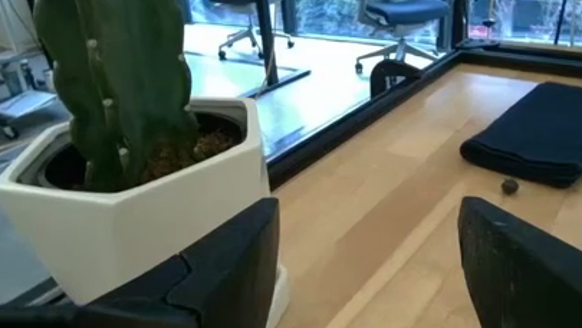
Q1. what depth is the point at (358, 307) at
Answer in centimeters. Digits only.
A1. 32.4

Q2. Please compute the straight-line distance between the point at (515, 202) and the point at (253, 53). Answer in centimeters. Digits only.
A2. 332.3

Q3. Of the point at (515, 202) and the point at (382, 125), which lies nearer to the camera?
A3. point at (515, 202)

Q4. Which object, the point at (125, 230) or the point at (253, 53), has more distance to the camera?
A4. point at (253, 53)

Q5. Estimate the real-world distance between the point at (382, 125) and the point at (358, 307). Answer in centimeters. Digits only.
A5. 29.7

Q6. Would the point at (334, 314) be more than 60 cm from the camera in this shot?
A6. No

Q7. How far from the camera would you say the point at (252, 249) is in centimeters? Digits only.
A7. 8.3

